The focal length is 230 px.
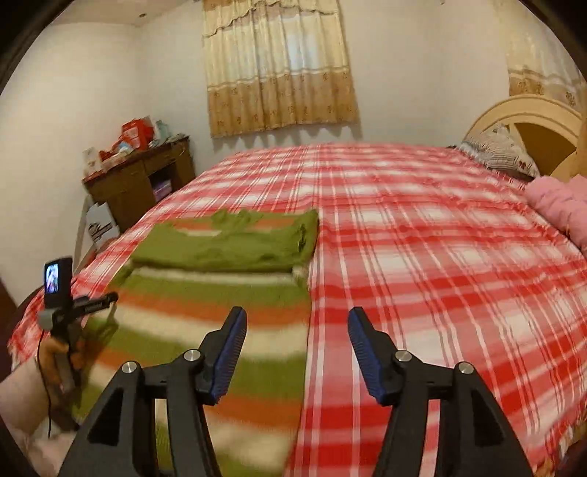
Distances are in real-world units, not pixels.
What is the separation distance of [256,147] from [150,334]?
2227 millimetres

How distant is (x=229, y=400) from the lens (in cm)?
19.0

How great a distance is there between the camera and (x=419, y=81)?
1485 mm

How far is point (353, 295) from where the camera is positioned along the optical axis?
290 mm

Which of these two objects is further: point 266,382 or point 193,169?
point 193,169

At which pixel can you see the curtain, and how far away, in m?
(279, 70), 1.604 m

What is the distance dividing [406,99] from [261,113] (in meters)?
1.433

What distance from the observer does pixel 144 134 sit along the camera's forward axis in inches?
66.03

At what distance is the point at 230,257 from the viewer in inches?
14.57

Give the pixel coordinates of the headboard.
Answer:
[528, 125]

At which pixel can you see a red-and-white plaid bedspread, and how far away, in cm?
(422, 239), 37.9 cm

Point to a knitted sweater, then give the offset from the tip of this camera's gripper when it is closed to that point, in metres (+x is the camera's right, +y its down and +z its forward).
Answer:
[220, 294], offset (-0.112, 0.025, 0.187)

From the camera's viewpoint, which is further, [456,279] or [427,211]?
[427,211]

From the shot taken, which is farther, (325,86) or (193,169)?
(193,169)

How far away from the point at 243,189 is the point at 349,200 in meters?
0.347

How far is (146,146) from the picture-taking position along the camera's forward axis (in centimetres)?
174.4

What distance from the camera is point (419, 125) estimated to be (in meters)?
1.755

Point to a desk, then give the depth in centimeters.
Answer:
(139,184), 145.3 centimeters

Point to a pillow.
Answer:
(499, 150)

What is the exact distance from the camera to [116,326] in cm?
26.8

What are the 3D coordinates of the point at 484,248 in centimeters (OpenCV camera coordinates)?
(36.3, -0.6, 32.3)

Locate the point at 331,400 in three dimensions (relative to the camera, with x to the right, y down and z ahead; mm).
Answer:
(34, 143, 181)

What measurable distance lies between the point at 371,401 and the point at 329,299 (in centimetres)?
14.5
